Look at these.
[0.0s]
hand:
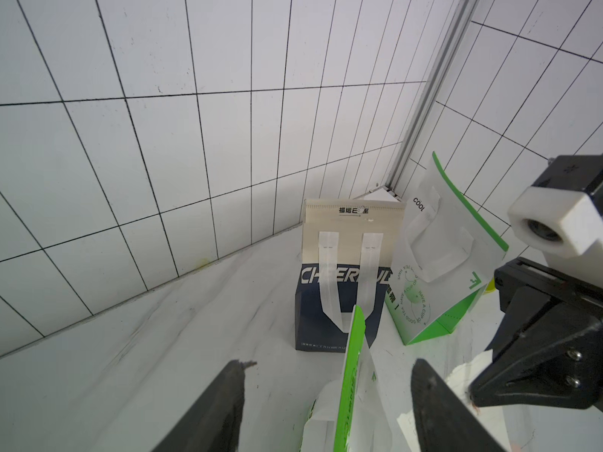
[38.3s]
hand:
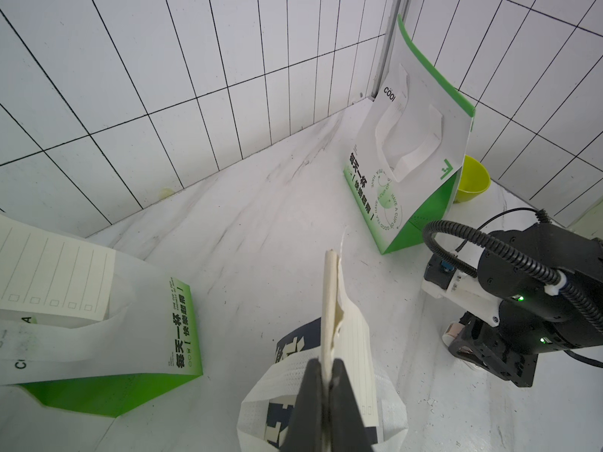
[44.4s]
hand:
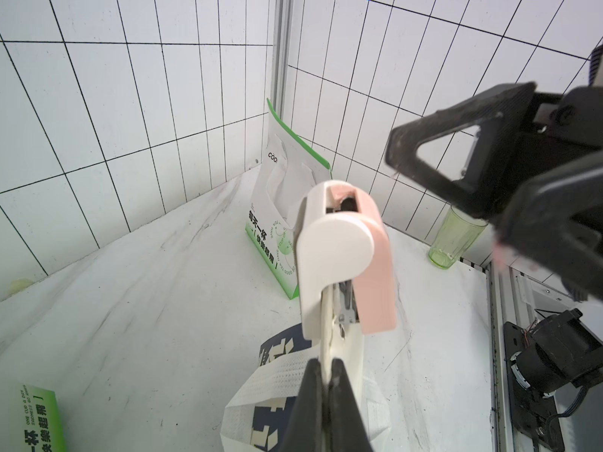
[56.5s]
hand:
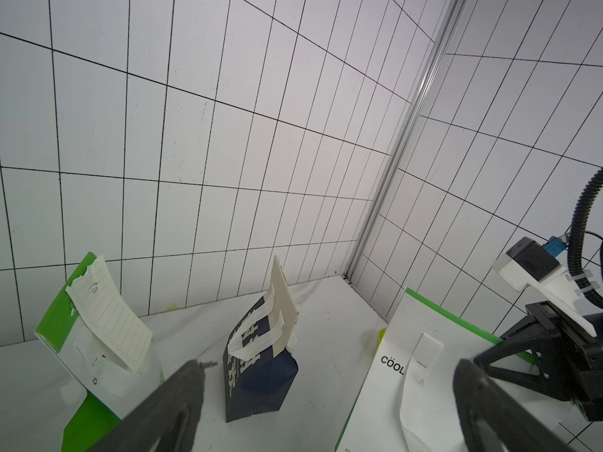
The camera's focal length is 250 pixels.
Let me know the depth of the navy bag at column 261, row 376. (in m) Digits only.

0.419

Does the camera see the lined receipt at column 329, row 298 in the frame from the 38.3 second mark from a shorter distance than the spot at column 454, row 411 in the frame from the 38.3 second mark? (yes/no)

Yes

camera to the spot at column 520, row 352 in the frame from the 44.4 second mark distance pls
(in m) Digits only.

0.432

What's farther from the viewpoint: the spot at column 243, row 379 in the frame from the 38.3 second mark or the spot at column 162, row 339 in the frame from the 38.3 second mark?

spot at column 243, row 379 in the frame from the 38.3 second mark

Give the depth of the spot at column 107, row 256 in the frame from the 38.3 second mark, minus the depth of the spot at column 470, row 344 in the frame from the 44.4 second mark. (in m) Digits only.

-0.204

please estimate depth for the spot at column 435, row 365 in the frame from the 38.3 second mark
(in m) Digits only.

0.342

